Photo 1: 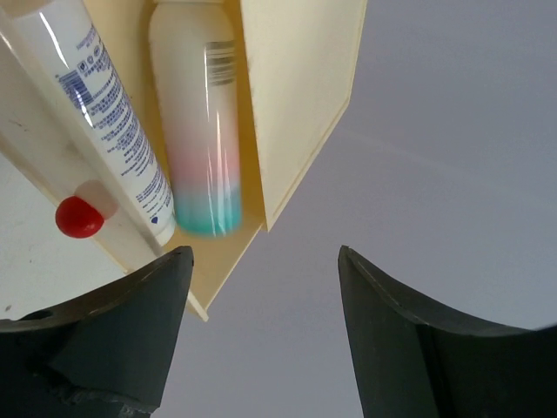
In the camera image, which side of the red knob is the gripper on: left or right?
right
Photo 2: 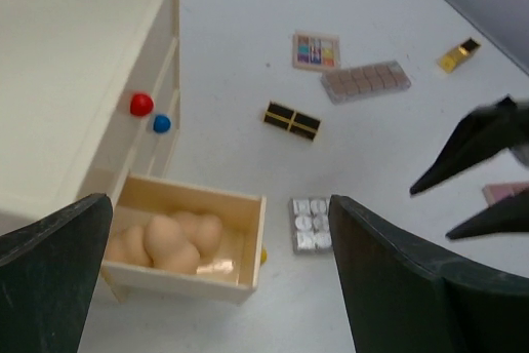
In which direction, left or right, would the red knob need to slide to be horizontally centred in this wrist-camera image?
right
